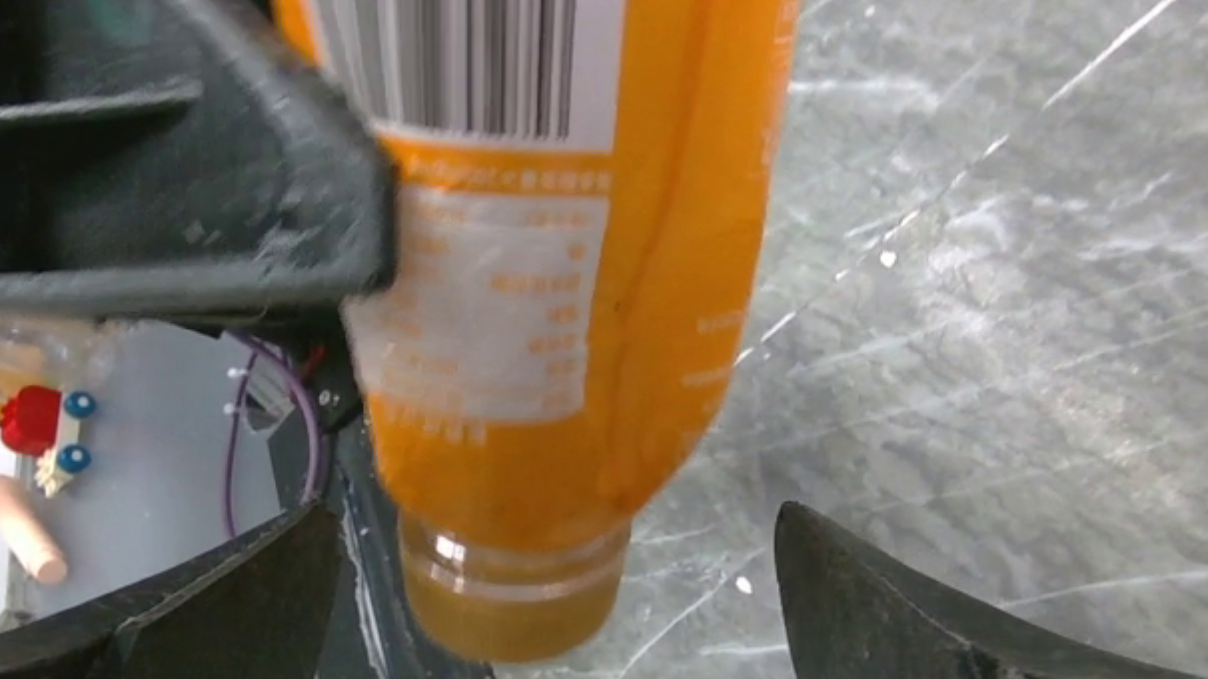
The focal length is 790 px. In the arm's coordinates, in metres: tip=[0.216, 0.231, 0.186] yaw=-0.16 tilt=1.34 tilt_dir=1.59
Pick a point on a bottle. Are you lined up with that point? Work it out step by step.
Bottle: at (572, 100)
Going straight down, the gripper lands at: (878, 628)
Offset right in the picture: about 0.056 m, ignoring height (the point only appears left of the landing spot because of the viewpoint)
Offset up in the picture: about 0.019 m
Picture right, in the arm's axes = (cos(yaw), sin(yaw)) = (cos(-0.16), sin(-0.16)) = (0.987, -0.159)
Picture up, in the arm's axes = (-sin(yaw), cos(yaw)) = (0.159, 0.987)
Move = offset right * picture right + offset up * picture up = 0.056 * (0.987, -0.159) + 0.019 * (0.159, 0.987) = (0.058, 0.010) m
Goal = tip + move = (0.216, 0.231) + (0.058, 0.010) = (0.274, 0.241) m
Distance to move = sqrt(0.058^2 + 0.010^2) = 0.059 m
Lined up (within 0.02 m)? 0.059 >= 0.02, so no
